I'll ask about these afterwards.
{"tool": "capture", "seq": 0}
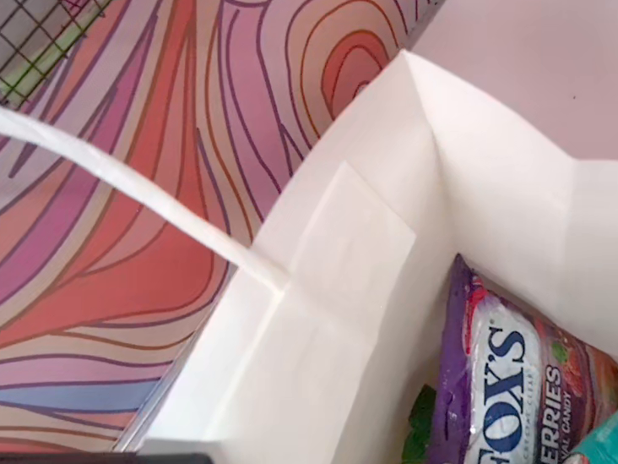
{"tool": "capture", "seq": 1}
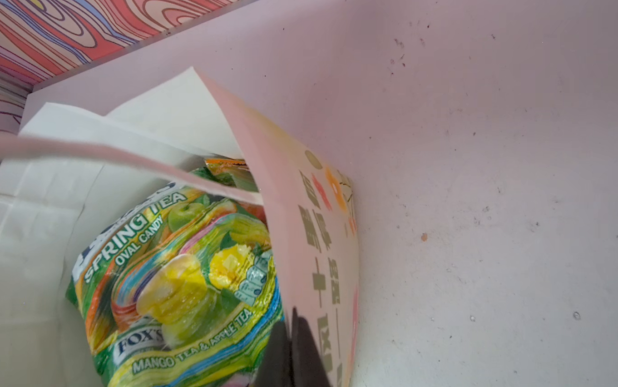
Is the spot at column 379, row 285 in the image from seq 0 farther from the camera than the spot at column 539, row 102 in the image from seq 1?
No
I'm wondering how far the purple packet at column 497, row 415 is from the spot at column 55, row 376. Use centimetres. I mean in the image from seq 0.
40.7 centimetres
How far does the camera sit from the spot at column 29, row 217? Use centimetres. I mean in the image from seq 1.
18.7 centimetres
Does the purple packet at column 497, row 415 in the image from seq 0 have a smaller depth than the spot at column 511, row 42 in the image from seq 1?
Yes
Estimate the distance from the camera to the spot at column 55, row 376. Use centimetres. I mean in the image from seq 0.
52.6 centimetres
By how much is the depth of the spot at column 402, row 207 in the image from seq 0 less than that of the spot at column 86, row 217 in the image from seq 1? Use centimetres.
2.8 centimetres
